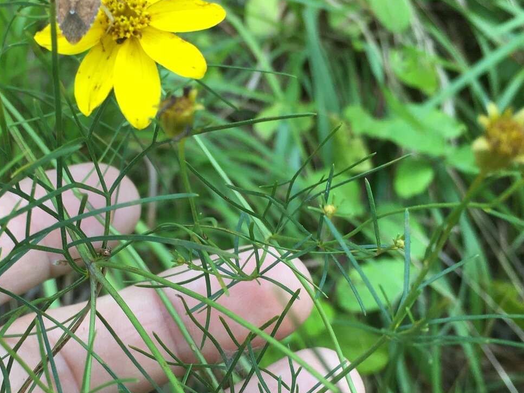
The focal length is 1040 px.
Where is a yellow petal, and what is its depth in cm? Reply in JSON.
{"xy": [136, 84], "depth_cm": 17.3}
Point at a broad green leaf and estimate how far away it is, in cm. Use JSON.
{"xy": [408, 126], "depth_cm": 25.7}
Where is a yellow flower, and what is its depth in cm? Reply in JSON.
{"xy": [138, 38], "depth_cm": 17.5}
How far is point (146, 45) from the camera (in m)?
0.175
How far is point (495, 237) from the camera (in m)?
0.265
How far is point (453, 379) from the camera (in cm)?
26.5
